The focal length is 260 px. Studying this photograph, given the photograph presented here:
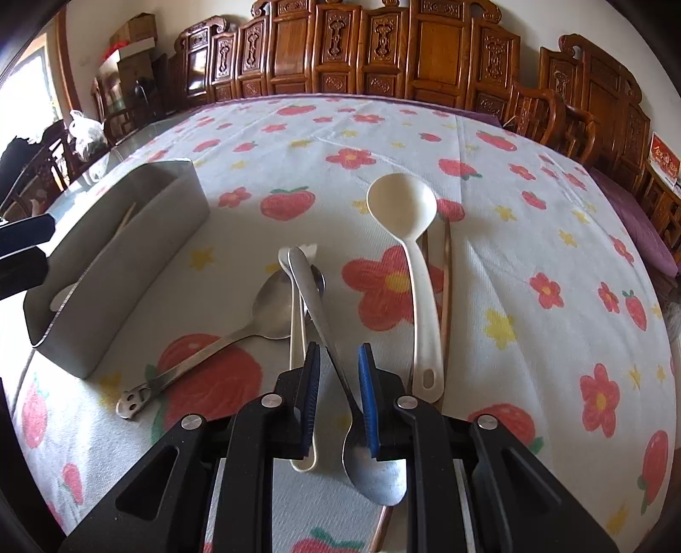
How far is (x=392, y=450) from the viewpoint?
64mm

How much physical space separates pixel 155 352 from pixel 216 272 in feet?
0.24

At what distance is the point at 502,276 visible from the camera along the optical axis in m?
0.17

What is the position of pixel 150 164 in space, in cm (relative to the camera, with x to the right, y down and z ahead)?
(-20.6, -13.4, 20.9)

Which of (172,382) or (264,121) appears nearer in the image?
(172,382)

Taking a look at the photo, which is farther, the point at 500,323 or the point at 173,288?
the point at 173,288

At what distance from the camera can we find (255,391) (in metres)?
0.13

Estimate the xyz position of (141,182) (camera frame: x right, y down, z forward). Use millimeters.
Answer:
(-225, -119, 218)

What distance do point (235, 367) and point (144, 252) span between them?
116 millimetres

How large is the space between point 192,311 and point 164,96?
81.33 inches

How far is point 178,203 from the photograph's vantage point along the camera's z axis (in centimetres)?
17.5

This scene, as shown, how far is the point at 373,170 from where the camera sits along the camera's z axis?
25.3 cm

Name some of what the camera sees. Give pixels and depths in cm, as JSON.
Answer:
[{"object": "white ladle", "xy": [409, 238], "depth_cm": 17.5}, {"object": "steel spoon", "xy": [328, 340], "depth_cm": 13.0}]

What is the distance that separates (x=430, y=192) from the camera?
18.9 centimetres

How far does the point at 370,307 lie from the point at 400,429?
0.09 m

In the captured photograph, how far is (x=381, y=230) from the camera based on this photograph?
0.20 meters

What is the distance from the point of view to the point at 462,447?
0.205 ft

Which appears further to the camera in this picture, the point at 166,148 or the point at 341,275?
the point at 166,148
